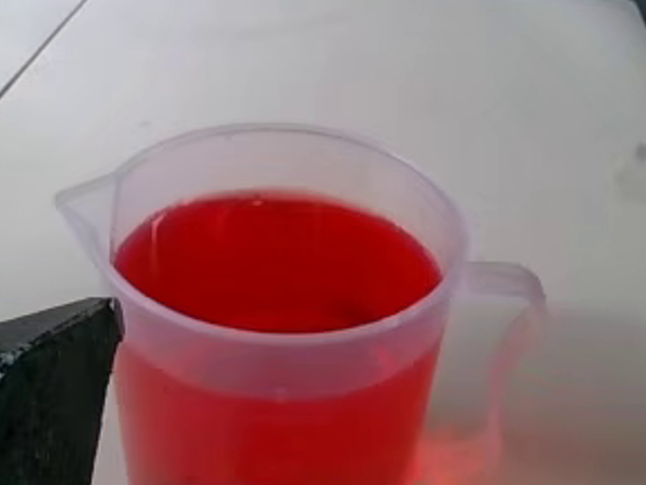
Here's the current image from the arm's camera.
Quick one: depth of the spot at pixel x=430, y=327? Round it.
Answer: 0.21 m
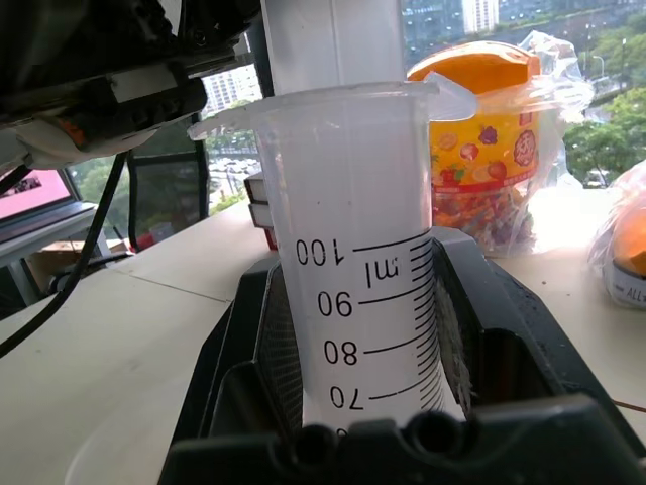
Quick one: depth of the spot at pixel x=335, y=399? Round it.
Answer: 0.08 m
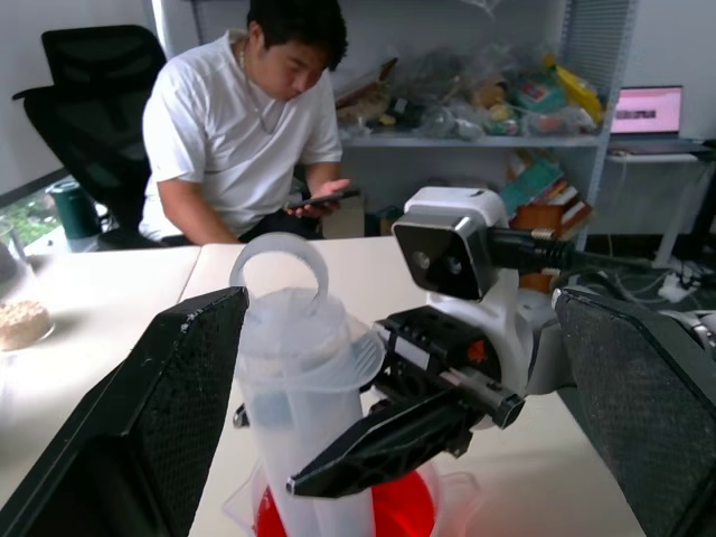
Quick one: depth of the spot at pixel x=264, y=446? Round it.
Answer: 0.16 m
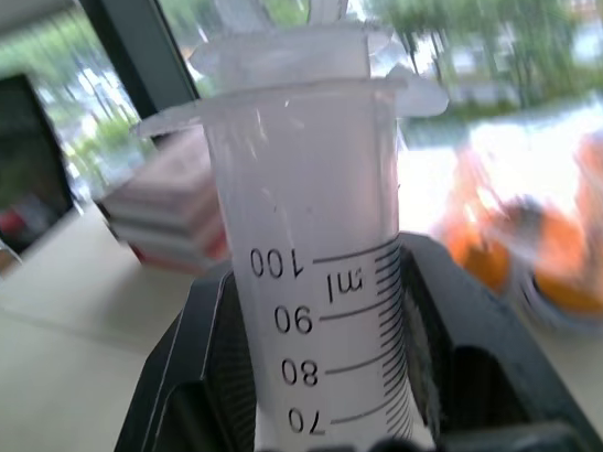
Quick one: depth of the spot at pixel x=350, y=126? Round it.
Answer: 0.07 m
